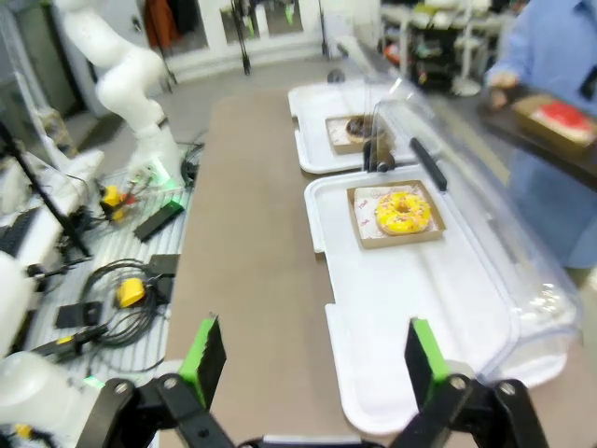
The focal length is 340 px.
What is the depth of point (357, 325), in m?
0.434
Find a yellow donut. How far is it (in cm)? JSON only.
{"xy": [403, 214], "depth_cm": 52.8}
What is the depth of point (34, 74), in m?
3.031
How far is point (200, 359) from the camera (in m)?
0.110
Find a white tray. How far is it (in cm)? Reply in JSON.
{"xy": [444, 282], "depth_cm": 46.2}
